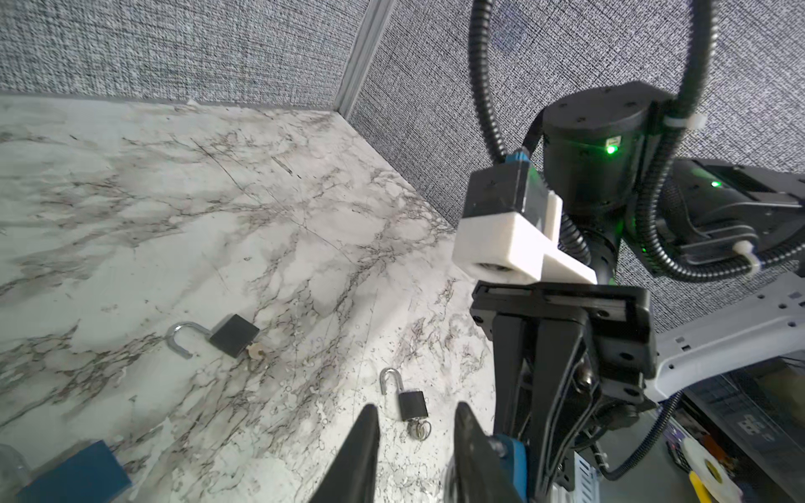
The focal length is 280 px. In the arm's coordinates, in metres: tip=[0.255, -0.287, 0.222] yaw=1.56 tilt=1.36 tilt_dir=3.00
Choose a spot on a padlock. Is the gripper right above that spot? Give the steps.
Padlock: at (236, 334)
Going straight down, the gripper lands: below the image
Offset right in the image ≈ -0.079 m
Offset up in the image ≈ 0.126 m
Image right, in the arm's axes = (cos(yaw), sin(yaw)) = (cos(1.56), sin(1.56)) = (0.011, 1.000)
Image up, in the arm's axes = (-sin(yaw), cos(yaw)) = (-1.000, 0.011)
Move = offset right × image right + offset up × image up = -0.079 × (0.011, 1.000) + 0.126 × (-1.000, 0.011) = (-0.127, -0.078) m
Target = tip + move = (0.255, -0.287) + (-0.127, -0.078) = (0.128, -0.365) m
Length of the move = √((-0.127)² + (-0.078)²) = 0.149 m
Lined up (within 0.02 m)? 0.149 ≥ 0.02, so no
